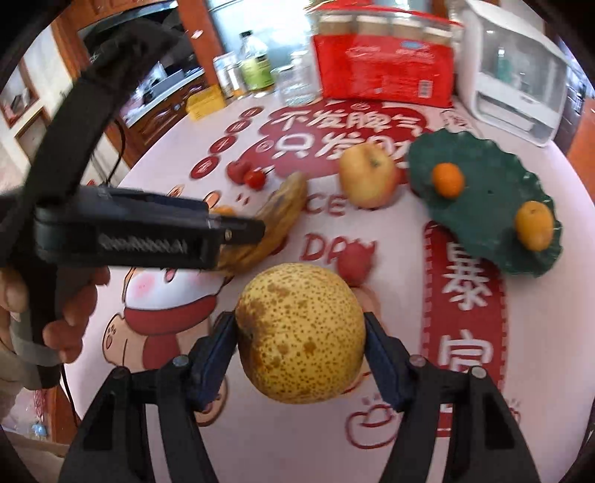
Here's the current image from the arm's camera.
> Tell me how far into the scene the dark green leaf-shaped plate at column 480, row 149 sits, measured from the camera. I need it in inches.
9.1 in.
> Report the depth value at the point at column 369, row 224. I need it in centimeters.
22.0 cm.
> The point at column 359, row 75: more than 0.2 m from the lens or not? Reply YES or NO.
YES.
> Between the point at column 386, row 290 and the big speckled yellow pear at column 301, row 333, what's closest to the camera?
The big speckled yellow pear at column 301, row 333.
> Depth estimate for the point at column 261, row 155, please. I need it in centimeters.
32.0 cm.
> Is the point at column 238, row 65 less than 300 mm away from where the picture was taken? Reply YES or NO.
NO.
